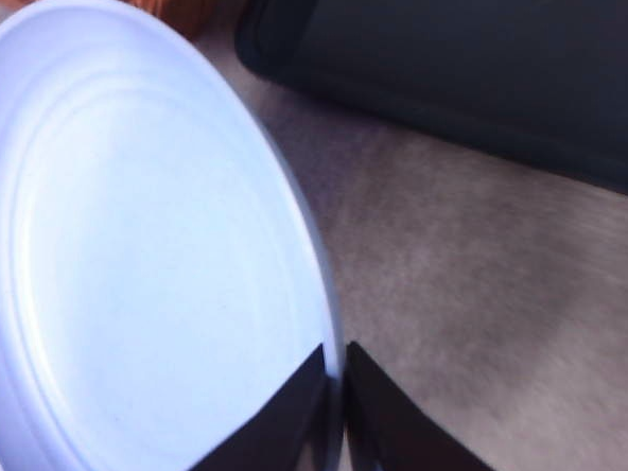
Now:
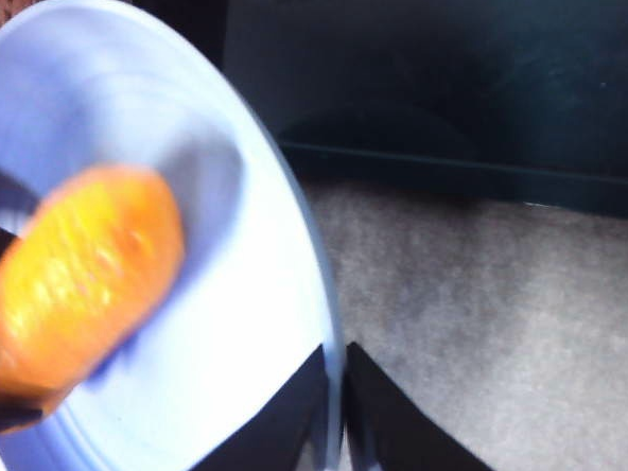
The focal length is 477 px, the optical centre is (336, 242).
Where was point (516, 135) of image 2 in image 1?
[576, 128]
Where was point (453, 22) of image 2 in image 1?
[548, 43]
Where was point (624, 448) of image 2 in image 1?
[601, 353]
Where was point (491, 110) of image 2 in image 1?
[562, 108]
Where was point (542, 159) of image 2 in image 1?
[591, 148]
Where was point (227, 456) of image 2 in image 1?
on the gripper
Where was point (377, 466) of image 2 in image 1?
on the gripper
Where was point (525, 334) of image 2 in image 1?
[547, 268]
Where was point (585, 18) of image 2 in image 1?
out of view
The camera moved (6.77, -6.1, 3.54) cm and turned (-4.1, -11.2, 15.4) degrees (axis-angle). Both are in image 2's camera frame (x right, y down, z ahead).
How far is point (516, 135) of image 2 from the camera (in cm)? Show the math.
Match in image 1: (576, 128)
Lens distortion: small
With the camera's turn undone = (576, 128) rotated by (4.1, 11.2, -15.4) degrees = (662, -9)
Parallax in x = 662 - 516 = 146 px
Pixels from centre = 662 - 336 = 326 px
Depth = (focal length * move right - pixels from centre * move ahead) / parallax = (477 * 6.77 - 326 * 3.54) / 146 = (3229.29 - 1154.04) / 146 = 2075.25 / 146 = 14.2 cm
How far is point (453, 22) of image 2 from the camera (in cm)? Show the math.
Match in image 1: (548, 43)
Lens distortion: small
With the camera's turn undone = (548, 43) rotated by (4.1, 11.2, -15.4) degrees = (604, -93)
Parallax in x = 604 - 453 = 151 px
Pixels from centre = 604 - 336 = 268 px
Depth = (focal length * move right - pixels from centre * move ahead) / parallax = (477 * 6.77 - 268 * 3.54) / 151 = (3229.29 - 948.72) / 151 = 2280.57 / 151 = 15.1 cm
